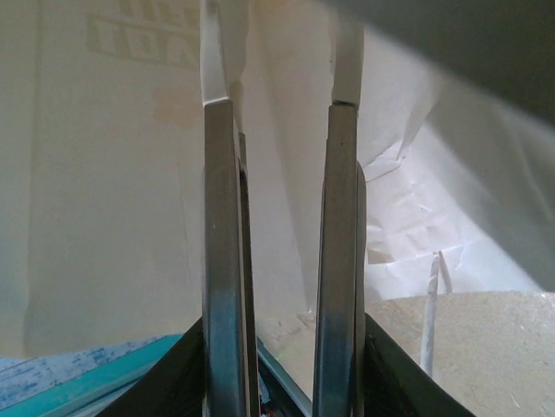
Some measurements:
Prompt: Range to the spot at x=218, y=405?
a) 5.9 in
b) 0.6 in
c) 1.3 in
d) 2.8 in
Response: d

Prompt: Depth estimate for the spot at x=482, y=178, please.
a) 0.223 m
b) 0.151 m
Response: b

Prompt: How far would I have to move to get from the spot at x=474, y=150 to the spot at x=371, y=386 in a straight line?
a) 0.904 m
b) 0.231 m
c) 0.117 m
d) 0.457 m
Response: c

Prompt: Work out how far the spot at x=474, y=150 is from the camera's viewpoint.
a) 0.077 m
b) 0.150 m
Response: b

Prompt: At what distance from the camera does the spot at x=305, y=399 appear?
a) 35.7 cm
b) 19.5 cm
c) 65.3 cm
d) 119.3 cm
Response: a

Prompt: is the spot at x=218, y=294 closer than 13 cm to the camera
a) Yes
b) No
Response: a

